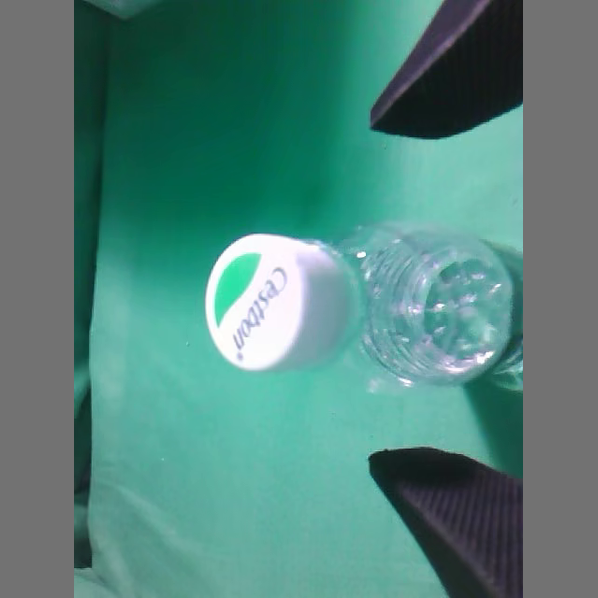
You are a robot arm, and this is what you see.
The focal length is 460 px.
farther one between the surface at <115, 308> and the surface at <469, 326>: the surface at <115, 308>
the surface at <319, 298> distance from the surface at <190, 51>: 17 in
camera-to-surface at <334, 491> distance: 12 in
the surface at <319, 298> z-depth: 4 in
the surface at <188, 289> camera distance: 17 in
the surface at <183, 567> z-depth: 16 in
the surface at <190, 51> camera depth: 17 in
